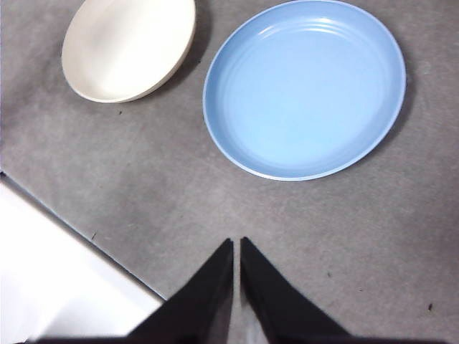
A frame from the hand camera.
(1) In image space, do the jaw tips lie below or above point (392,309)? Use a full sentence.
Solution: The jaw tips appear above point (392,309) in the 2D image.
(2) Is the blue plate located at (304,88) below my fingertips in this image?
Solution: No.
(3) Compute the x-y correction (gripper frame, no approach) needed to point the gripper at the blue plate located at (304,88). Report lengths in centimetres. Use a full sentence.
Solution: To center the blue plate located at (304,88) on the tool axis, the gripper moves 7.3 cm right and 3.0 cm up.
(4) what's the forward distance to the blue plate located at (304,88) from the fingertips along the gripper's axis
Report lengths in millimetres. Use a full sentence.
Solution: The remaining forward travel before the fingers are even with the blue plate located at (304,88) is 248 mm.
